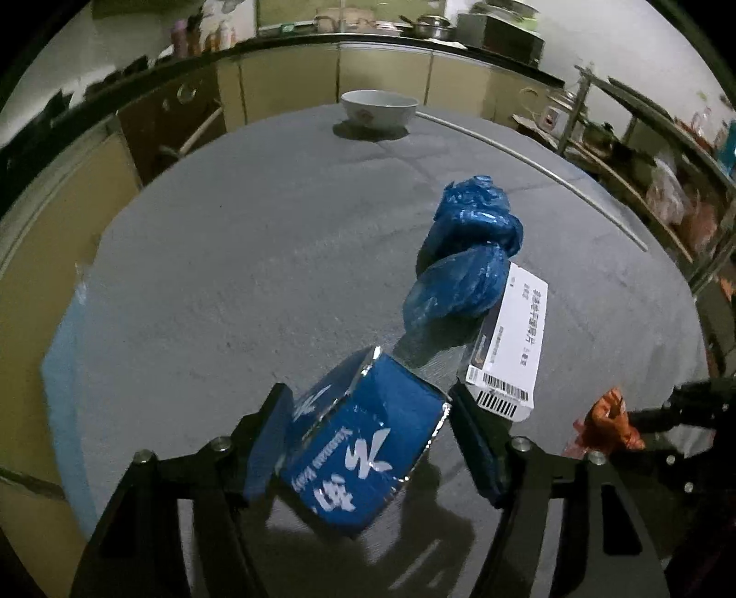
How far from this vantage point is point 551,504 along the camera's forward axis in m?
0.117

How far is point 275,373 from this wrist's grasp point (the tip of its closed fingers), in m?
0.059

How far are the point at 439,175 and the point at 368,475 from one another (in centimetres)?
31.2

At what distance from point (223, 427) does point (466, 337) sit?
16.0cm

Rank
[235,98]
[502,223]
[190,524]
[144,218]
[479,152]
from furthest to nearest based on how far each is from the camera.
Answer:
[235,98] > [479,152] > [144,218] > [502,223] > [190,524]

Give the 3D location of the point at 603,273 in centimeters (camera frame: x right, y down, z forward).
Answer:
(26.6, -4.8, 23.2)

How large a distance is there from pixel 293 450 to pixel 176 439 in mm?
94

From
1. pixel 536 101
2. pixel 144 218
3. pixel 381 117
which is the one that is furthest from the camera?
pixel 536 101

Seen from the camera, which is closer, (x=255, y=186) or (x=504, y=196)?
(x=504, y=196)

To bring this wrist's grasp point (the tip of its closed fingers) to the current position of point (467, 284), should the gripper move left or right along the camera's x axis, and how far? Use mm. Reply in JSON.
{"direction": "right", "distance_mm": 54}

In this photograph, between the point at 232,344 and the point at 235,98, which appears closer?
the point at 232,344

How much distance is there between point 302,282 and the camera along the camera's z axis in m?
0.194

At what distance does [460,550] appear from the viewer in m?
0.107

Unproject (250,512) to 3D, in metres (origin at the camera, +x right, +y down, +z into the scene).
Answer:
(-0.062, 0.103, 0.113)

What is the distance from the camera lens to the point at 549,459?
6.3cm

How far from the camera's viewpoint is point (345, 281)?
19.7 cm

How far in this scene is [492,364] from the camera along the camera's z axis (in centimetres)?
15.1

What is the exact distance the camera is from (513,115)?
3.467 ft

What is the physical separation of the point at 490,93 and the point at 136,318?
164.6 cm

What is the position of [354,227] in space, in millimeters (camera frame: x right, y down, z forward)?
(-10, -75, 230)

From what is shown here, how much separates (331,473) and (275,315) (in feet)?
0.380

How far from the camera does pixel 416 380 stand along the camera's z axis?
10.5cm

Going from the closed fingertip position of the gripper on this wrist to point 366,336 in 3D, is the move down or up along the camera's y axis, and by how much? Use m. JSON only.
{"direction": "up", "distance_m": 0.023}

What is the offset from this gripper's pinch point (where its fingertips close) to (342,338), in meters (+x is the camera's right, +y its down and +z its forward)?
(-0.015, -0.021, 0.042)

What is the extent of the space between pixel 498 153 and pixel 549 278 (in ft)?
0.905

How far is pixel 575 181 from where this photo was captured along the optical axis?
36.2 centimetres
